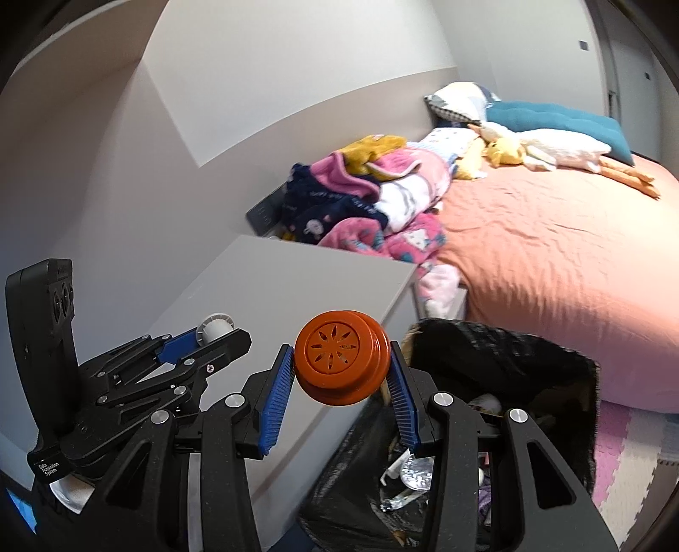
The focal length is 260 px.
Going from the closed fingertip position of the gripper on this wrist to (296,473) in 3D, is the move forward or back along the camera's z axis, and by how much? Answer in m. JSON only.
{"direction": "forward", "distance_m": 0.118}

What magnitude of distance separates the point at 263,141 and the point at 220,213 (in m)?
0.240

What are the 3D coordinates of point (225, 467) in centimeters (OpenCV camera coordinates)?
(-2.8, 4.4, 4.8)

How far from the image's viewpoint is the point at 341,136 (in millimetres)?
845

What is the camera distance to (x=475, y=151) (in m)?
1.076

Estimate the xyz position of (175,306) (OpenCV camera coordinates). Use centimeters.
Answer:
(-39.4, 4.9, 53.1)

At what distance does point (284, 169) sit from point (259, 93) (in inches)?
10.00

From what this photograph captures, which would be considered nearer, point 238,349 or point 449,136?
point 238,349

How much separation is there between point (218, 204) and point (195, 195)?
0.068 m

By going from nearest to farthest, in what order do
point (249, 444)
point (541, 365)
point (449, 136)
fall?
point (249, 444), point (541, 365), point (449, 136)

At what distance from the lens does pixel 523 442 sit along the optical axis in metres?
0.051

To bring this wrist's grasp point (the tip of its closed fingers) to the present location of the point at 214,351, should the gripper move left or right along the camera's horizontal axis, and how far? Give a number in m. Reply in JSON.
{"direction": "left", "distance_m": 0.078}

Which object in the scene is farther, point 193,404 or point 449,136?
point 449,136

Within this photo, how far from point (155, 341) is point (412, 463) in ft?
1.487

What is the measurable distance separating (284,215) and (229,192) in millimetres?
168

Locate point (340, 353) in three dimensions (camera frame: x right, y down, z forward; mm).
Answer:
(0, 28, 104)

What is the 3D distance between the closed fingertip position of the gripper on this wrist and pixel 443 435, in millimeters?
73

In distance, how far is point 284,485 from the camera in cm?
23.4

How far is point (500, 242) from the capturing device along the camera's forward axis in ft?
2.250

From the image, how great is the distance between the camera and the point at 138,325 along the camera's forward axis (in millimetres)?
482

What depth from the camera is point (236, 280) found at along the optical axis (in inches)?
19.73

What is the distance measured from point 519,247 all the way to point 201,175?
2.954ft

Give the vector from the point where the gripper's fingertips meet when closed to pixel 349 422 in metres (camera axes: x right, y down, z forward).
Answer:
(0.011, 0.147, 0.186)

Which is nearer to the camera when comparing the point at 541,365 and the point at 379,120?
the point at 541,365

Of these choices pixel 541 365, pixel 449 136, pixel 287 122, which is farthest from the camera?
pixel 449 136

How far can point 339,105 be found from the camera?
2.595 ft

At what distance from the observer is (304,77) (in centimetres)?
64.5
